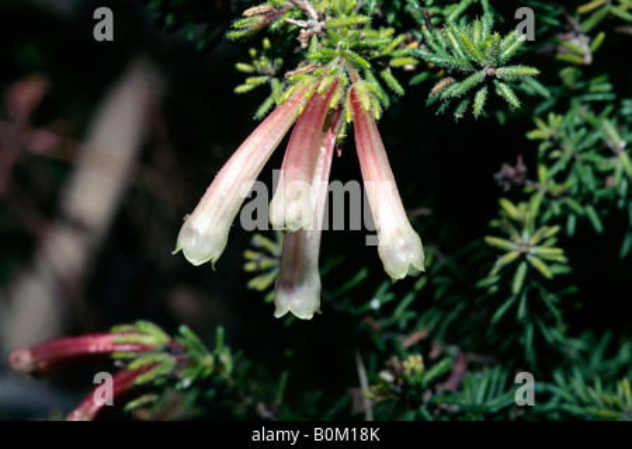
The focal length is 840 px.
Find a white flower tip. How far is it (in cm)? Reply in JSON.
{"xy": [402, 254], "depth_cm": 9.3}
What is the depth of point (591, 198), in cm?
11.7
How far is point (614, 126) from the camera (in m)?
0.12
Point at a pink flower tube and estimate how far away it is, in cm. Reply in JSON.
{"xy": [308, 242], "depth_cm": 9.7}
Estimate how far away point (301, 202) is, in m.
0.09
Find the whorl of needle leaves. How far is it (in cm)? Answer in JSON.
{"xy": [472, 63], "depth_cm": 9.5}
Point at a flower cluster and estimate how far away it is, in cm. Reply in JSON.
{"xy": [132, 365], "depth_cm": 11.6}
